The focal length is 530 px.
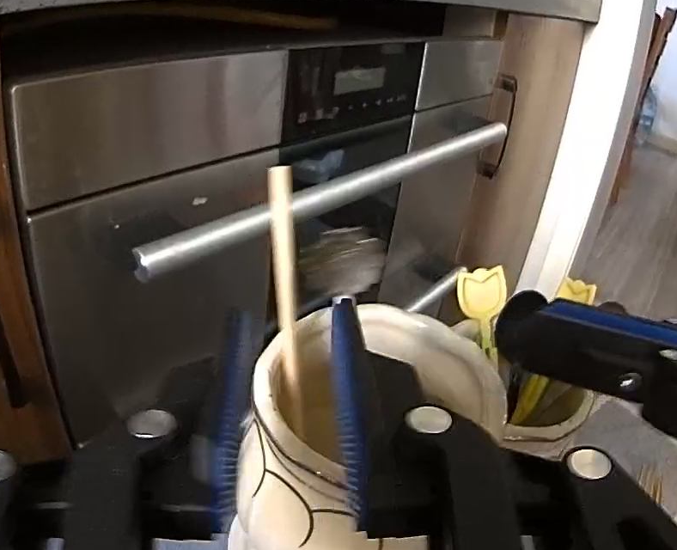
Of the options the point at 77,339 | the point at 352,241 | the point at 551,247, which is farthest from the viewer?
the point at 551,247

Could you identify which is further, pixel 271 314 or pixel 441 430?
pixel 271 314

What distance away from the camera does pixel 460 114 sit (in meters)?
0.604

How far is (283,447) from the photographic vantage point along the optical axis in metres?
0.149

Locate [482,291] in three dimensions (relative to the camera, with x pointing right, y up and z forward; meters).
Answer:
(0.071, -0.009, 0.254)

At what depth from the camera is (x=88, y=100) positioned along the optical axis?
255 mm

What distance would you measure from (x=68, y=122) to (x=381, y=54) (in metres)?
0.288

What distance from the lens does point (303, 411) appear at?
0.592ft

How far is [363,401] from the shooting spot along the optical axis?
0.301 feet

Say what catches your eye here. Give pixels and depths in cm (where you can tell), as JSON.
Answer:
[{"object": "cream ceramic vase", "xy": [324, 484], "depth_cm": 14.8}, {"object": "wooden stick", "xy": [285, 278]}]

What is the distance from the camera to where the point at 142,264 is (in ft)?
0.937

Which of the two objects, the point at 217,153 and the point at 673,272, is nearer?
the point at 217,153

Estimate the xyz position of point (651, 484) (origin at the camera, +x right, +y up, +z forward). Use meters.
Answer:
(0.225, -0.159, 0.313)

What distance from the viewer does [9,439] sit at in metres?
0.313

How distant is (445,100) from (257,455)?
0.485 m

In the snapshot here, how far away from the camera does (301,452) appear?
0.148 m

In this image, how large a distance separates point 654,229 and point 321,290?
1.918 m

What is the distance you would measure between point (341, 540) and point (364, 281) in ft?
1.490
